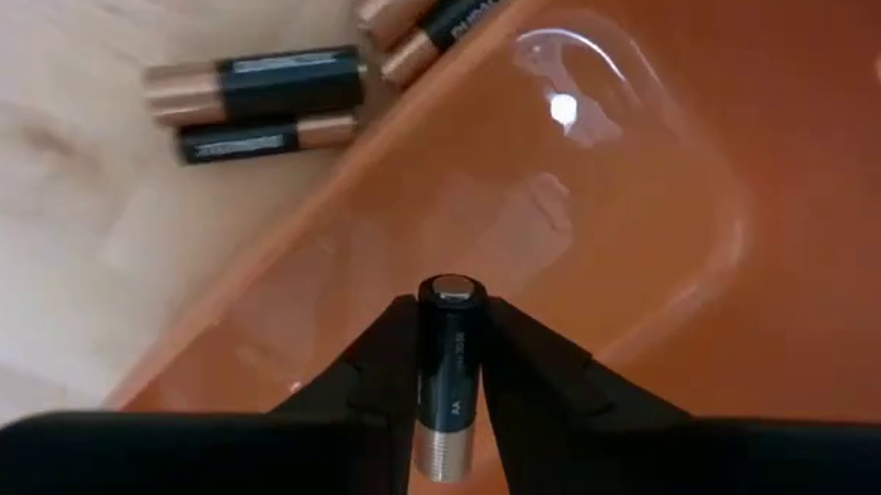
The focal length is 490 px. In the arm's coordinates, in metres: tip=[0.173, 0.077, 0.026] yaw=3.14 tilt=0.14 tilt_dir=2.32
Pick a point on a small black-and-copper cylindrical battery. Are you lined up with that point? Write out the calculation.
Small black-and-copper cylindrical battery: pixel (447, 359)
Going straight down, the gripper lands at: (450, 311)
Error right in the image ≈ -0.004 m
Error up in the image ≈ 0.001 m
Image right, in the arm's axes = (cos(yaw), sin(yaw)) = (cos(3.14), sin(3.14)) = (-1.000, 0.002)
Image up, in the arm's axes = (-sin(yaw), cos(yaw)) = (-0.002, -1.000)
Move = error right × image right + error up × image up = -0.004 × (-1.000, 0.002) + 0.001 × (-0.002, -1.000) = (0.004, -0.001) m
Goal = tip + move = (0.173, 0.077) + (0.004, -0.001) = (0.177, 0.076) m
Length of the move = √(0.004² + (-0.001)²) = 0.004 m
Lined up (within 0.02 m)? 0.004 < 0.02, so yes
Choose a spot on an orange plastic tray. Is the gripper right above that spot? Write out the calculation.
Orange plastic tray: pixel (642, 181)
Going straight down, the gripper lands at: (450, 311)
Error right in the image ≈ 0.066 m
Error up in the image ≈ 0.012 m
Image right, in the arm's axes = (cos(yaw), sin(yaw)) = (cos(3.14), sin(3.14)) = (-1.000, 0.002)
Image up, in the arm's axes = (-sin(yaw), cos(yaw)) = (-0.002, -1.000)
Move = error right × image right + error up × image up = 0.066 × (-1.000, 0.002) + 0.012 × (-0.002, -1.000) = (-0.066, -0.012) m
Goal = tip + move = (0.173, 0.077) + (-0.066, -0.012) = (0.107, 0.065) m
Length of the move = √((-0.066)² + (-0.012)²) = 0.067 m
Lined up (within 0.02 m)? 0.067 ≥ 0.02, so no
